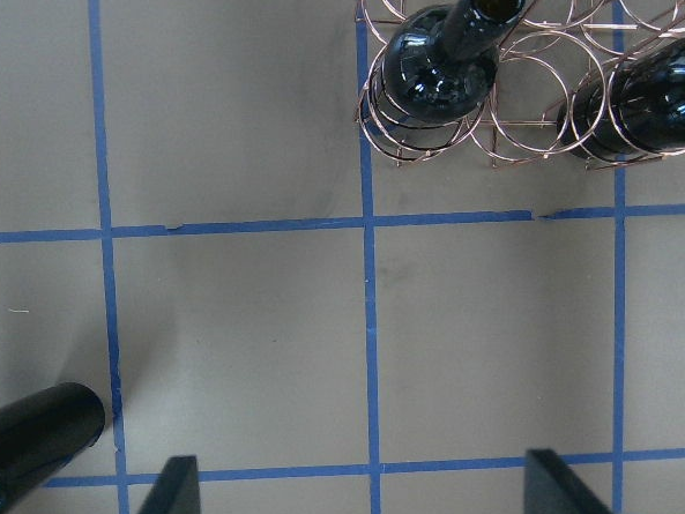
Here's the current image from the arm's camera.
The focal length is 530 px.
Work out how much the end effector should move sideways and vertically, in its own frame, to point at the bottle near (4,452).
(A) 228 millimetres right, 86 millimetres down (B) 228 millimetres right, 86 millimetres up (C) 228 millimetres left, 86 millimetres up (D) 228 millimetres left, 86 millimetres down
D
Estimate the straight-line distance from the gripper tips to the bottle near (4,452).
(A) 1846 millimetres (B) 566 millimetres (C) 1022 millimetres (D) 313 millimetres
D
